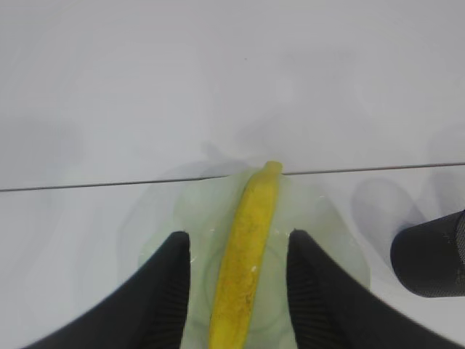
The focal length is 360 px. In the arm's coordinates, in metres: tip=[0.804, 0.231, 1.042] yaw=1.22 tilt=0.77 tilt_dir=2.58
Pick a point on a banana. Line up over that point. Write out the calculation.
Banana: at (247, 269)
Spot straight below the gripper: (184, 290)
Gap right in the picture ~ 0.058 m
Gap up in the picture ~ 0.019 m
Picture right, in the arm's axes = (cos(yaw), sin(yaw)) = (cos(1.22), sin(1.22)) = (0.344, 0.939)
Picture up, in the arm's axes = (-sin(yaw), cos(yaw)) = (-0.939, 0.344)
Move = gap right * picture right + gap up * picture up = 0.058 * (0.344, 0.939) + 0.019 * (-0.939, 0.344) = (0.002, 0.061) m
Goal = tip + move = (0.804, 0.231) + (0.002, 0.061) = (0.806, 0.292) m
Length of the move = sqrt(0.002**2 + 0.061**2) = 0.061 m
Lined up before the move (within 0.02 m)? 0.061 >= 0.02, so no
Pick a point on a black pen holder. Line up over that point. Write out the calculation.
Black pen holder: at (432, 254)
Spot straight below the gripper: (184, 290)
Gap right in the picture ~ 0.230 m
Gap up in the picture ~ 0.034 m
Picture right, in the arm's axes = (cos(yaw), sin(yaw)) = (cos(1.22), sin(1.22)) = (0.344, 0.939)
Picture up, in the arm's axes = (-sin(yaw), cos(yaw)) = (-0.939, 0.344)
Move = gap right * picture right + gap up * picture up = 0.230 * (0.344, 0.939) + 0.034 * (-0.939, 0.344) = (0.047, 0.228) m
Goal = tip + move = (0.804, 0.231) + (0.047, 0.228) = (0.851, 0.459) m
Length of the move = sqrt(0.047**2 + 0.228**2) = 0.233 m
Lined up before the move (within 0.02 m)? 0.233 >= 0.02, so no
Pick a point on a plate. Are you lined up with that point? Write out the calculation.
Plate: at (320, 233)
Spot straight below the gripper: (184, 290)
Gap right in the picture ~ 0.139 m
Gap up in the picture ~ 0.059 m
Picture right, in the arm's axes = (cos(yaw), sin(yaw)) = (cos(1.22), sin(1.22)) = (0.344, 0.939)
Picture up, in the arm's axes = (-sin(yaw), cos(yaw)) = (-0.939, 0.344)
Move = gap right * picture right + gap up * picture up = 0.139 * (0.344, 0.939) + 0.059 * (-0.939, 0.344) = (-0.008, 0.151) m
Goal = tip + move = (0.804, 0.231) + (-0.008, 0.151) = (0.796, 0.382) m
Length of the move = sqrt((-0.008)**2 + 0.151**2) = 0.151 m
Lined up (within 0.02 m)? 0.151 >= 0.02, so no
